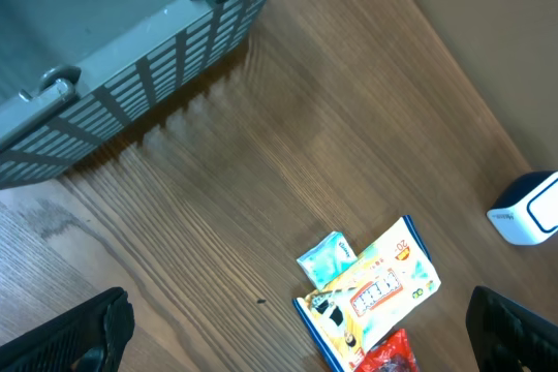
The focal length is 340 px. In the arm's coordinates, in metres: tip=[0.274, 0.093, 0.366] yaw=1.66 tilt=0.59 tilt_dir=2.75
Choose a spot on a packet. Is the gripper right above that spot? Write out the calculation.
Packet: pixel (351, 311)
Spot straight below the gripper: (217, 226)
Error right in the image ≈ 0.191 m
Error up in the image ≈ -0.123 m
Image right, in the arm's axes = (cos(yaw), sin(yaw)) = (cos(1.66), sin(1.66)) = (-0.089, 0.996)
Image up, in the arm's axes = (-sin(yaw), cos(yaw)) = (-0.996, -0.089)
Move = error right × image right + error up × image up = 0.191 × (-0.089, 0.996) + (-0.123) × (-0.996, -0.089) = (0.106, 0.201) m
Goal = tip + move = (0.274, 0.093) + (0.106, 0.201) = (0.380, 0.294) m
Distance to move = √(0.106² + 0.201²) = 0.227 m
Lined up (within 0.02 m)? 0.227 ≥ 0.02, so no
